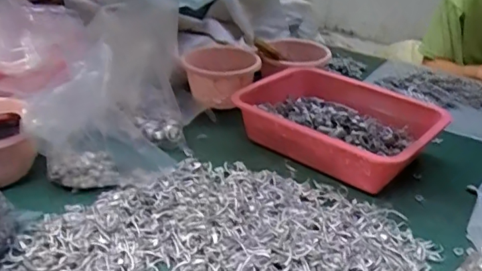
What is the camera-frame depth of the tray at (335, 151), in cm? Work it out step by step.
Edge pixels: (234, 93), (418, 154)
Actual span across the line of sight ≈ 30.7 cm
Span in pixels = √((418 - 234)² + (154 - 93)²) = 194 px
Focal length ≈ 500 px
Distance = focal length · actual span / span in pixels = 500 · 30.7 / 194 = 79.1 cm
